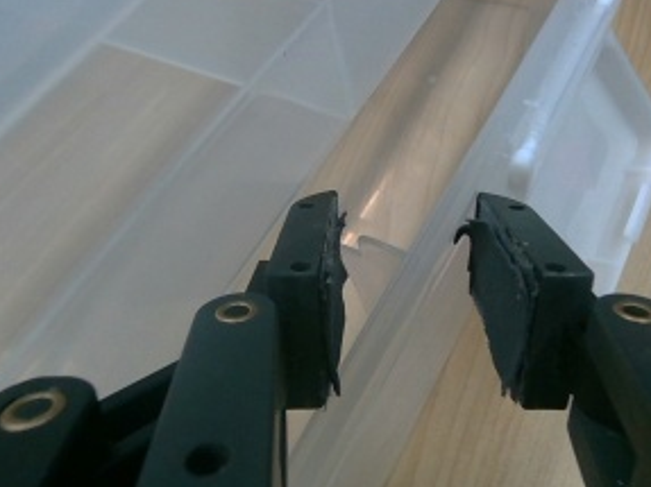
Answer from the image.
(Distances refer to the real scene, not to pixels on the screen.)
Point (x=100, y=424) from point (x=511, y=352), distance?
6.2 cm.
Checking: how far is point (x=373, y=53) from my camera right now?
27.8 cm.
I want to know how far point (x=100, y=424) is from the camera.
6.5 cm.
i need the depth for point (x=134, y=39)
33.4 cm.
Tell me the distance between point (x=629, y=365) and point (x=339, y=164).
19.2 cm.
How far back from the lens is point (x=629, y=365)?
5.8 cm.
